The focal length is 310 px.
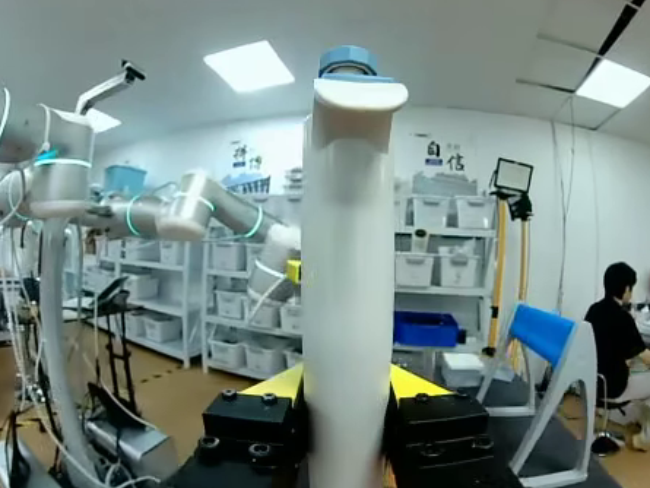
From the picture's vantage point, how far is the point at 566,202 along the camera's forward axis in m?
2.23

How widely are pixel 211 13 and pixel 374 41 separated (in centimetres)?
115.8

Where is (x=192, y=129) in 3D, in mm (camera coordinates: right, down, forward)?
(-1695, -1448, 3459)

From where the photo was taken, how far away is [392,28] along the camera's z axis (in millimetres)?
1656

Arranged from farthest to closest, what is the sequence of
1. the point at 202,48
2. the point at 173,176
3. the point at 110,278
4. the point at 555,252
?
the point at 173,176
the point at 110,278
the point at 555,252
the point at 202,48

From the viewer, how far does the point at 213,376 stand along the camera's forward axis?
244.6cm

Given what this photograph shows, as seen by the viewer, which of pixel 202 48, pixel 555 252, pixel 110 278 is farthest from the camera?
pixel 110 278

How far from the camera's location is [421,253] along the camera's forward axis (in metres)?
2.00

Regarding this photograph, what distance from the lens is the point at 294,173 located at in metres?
2.41

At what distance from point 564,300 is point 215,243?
3210mm

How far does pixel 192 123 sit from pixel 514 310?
384.8 cm

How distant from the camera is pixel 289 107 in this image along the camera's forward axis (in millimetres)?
2988

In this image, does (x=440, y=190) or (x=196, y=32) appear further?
(x=440, y=190)

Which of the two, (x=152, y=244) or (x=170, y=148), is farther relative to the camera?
(x=170, y=148)

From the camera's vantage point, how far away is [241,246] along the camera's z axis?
2549 mm

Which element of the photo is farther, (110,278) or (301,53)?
(110,278)

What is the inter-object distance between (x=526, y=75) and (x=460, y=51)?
61.4 cm

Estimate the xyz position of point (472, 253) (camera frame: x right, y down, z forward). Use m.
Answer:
(0.981, 0.058, 1.893)

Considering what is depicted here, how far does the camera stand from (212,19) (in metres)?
1.59

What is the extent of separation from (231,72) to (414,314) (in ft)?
8.53

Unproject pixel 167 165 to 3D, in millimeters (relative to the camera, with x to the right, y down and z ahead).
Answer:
(-2040, -1011, 3518)

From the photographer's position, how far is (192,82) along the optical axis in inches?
95.82

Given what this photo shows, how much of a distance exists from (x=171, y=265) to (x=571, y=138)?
4130mm
